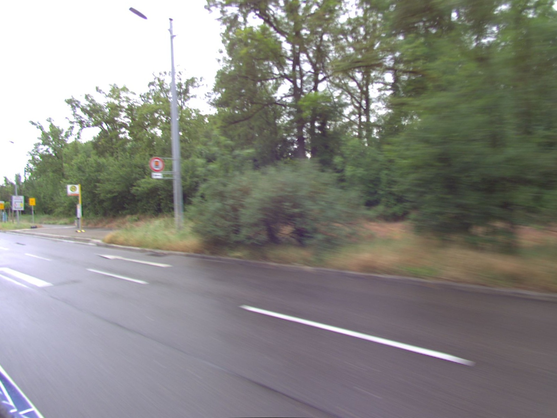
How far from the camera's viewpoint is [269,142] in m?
25.3

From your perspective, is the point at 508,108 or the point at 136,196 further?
the point at 136,196

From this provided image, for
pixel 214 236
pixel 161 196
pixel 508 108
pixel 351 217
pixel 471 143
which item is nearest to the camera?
pixel 508 108

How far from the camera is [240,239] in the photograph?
34.6 ft

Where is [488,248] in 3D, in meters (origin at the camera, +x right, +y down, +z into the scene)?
(4.30, 0.78, 7.17)

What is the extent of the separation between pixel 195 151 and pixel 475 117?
2256 centimetres

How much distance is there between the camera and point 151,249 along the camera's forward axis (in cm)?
1294

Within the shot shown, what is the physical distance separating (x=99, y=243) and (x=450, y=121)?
49.4 feet

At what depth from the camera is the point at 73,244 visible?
17763mm

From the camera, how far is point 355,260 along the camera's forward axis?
25.3ft

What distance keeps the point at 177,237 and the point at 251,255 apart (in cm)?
446

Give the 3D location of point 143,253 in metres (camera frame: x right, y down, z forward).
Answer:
(-5.08, 1.62, 12.98)

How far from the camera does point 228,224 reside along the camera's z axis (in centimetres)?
1039

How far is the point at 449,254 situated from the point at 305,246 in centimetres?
412

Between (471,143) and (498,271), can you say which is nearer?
(498,271)

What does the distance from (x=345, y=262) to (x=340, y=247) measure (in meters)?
0.82

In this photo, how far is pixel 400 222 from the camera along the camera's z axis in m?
14.8

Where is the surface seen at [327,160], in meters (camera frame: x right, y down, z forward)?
(3.16, -3.01, 22.30)

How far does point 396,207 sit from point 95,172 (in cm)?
2761

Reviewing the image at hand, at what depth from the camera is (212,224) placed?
10.8 meters

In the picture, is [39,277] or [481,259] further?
[39,277]

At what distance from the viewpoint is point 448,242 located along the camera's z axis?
7.33 metres

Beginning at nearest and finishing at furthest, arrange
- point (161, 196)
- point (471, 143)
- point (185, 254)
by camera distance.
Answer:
point (471, 143) → point (185, 254) → point (161, 196)
